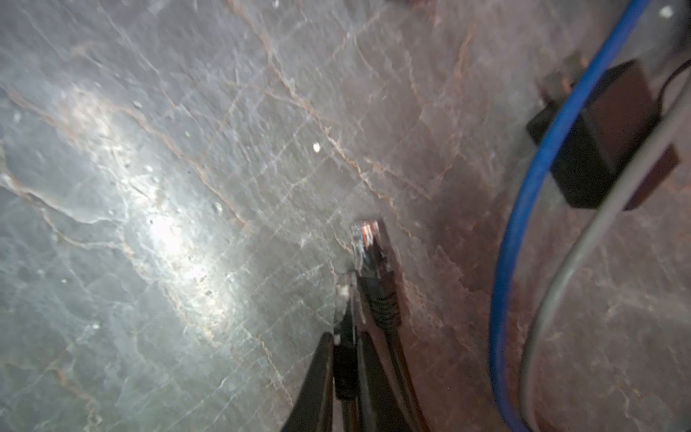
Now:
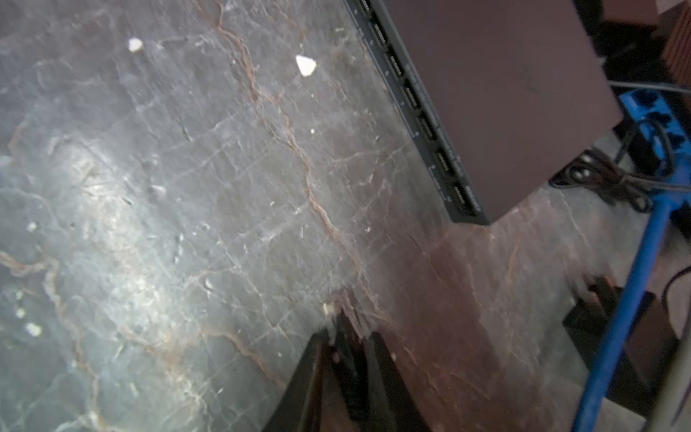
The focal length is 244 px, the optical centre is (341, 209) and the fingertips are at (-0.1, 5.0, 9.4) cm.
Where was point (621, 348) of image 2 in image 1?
[577, 111]
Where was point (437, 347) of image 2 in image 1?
[369, 140]
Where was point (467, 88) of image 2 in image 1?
out of view
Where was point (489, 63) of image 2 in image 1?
out of view
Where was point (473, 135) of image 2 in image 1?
out of view
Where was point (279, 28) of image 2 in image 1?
out of view
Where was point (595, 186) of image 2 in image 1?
out of view
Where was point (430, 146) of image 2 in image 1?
out of view
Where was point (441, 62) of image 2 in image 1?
out of view
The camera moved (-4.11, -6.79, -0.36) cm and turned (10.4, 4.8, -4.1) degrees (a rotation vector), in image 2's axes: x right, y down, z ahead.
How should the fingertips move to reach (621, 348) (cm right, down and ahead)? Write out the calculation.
Same point in image 1: (577, 111)
Lens distortion: small
With the camera's turn undone = (577, 111) rotated by (-10.4, -4.8, 4.1) degrees = (535, 179)
Disparity in y = 179 - 348 = -169 px
Pixels from centre = 179 - 209 = -30 px
Depth = (focal length * move down - pixels from centre * move ahead) / disparity = (244 * (-6.79) - (-30) * (-0.36)) / (-169) = (-1656.76 - 10.8) / (-169) = -1667.56 / (-169) = 9.9 cm
Right of the camera: about 11.4 cm
Down from the camera: about 5.3 cm
Offset = (right, down, depth) - fingertips = (11.4, 5.3, 9.9) - (-0.1, 5.0, 9.4) = (11.5, 0.3, 0.5) cm
Between the fingers? no
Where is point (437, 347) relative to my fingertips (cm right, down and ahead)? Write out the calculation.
Same point in image 1: (369, 140)
Lens distortion: small
With the camera's turn undone = (369, 140) rotated by (-10.4, -4.8, 4.1) degrees = (351, 188)
Disparity in y = 188 - 347 = -159 px
Pixels from centre = 188 - 209 = -21 px
Depth = (focal length * move down - pixels from centre * move ahead) / disparity = (244 * (-6.79) - (-21) * (-0.36)) / (-159) = (-1656.76 - 7.56) / (-159) = -1664.32 / (-159) = 10.5 cm
Right of the camera: about 4.2 cm
Down from the camera: about 5.6 cm
Offset = (right, down, depth) - fingertips = (4.2, 5.6, 10.5) - (-0.1, 5.0, 9.4) = (4.3, 0.6, 1.1) cm
Between the fingers? maybe
